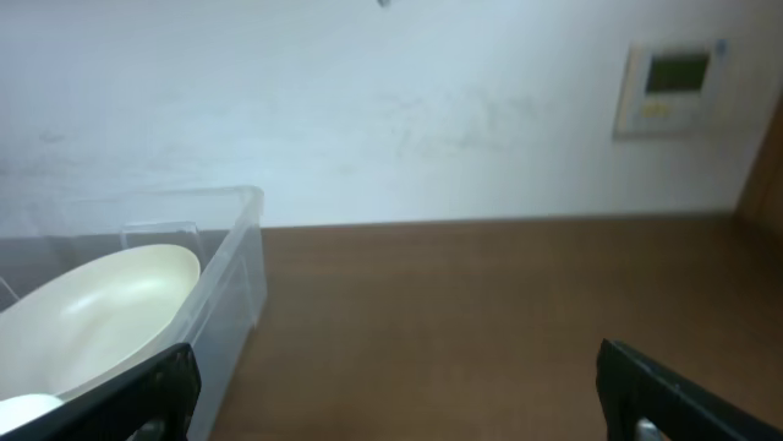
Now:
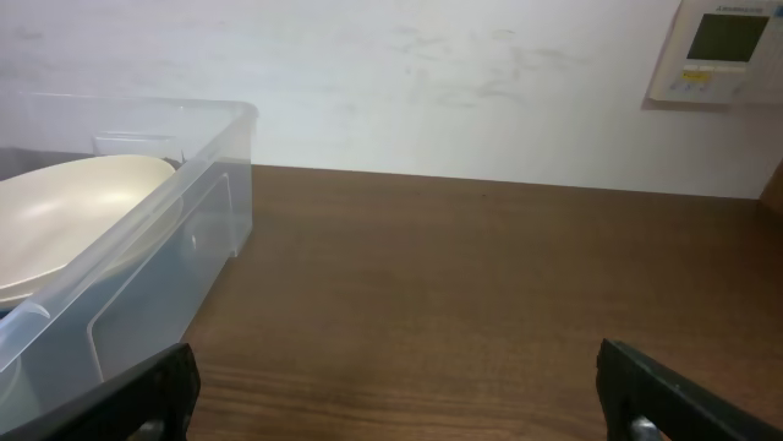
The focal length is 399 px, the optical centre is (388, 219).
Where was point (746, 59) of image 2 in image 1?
[698, 90]
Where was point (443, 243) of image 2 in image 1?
[442, 290]
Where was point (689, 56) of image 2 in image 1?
[646, 93]
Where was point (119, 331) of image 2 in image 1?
hidden
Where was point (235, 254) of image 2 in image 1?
[255, 323]
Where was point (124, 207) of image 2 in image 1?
[154, 294]
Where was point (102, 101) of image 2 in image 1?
[126, 199]
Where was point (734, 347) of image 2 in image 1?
[712, 365]
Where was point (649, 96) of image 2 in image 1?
[616, 130]
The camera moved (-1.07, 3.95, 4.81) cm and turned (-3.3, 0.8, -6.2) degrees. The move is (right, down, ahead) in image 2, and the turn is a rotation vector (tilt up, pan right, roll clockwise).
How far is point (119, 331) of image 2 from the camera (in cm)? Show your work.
In image 1: hidden, so can't triangulate
Depth ≈ 22.5 cm
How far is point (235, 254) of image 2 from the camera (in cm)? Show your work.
In image 1: (255, 323)
Lens distortion: small
Without the rotation = (255, 323) rotated by (3.3, -0.8, 6.2) degrees = (241, 284)
Disparity in y = 284 − 254 = 30 px
Pixels from centre = 284 − 219 = 65 px
Depth = (focal length × move down − pixels from centre × move ahead) / disparity = (399 × 3.95 − 65 × 4.81) / 30 = (1576.05 − 312.65) / 30 = 1263.4 / 30 = 42.1 cm
